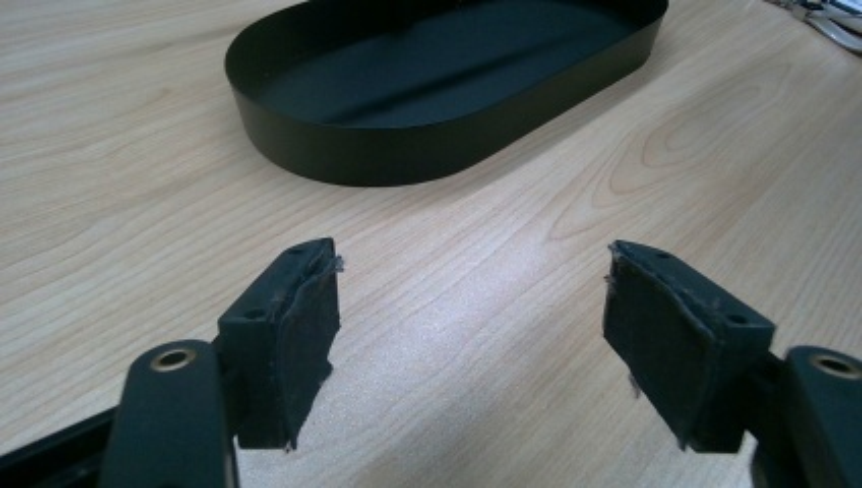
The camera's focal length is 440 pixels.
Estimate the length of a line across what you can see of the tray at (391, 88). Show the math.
Real span ≈ 18.6 cm
Edges: (234, 93), (590, 93)
Apparent span = 590 - 234 = 356 px
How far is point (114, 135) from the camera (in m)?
0.224
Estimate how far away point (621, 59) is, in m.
0.259
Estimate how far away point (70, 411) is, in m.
0.129
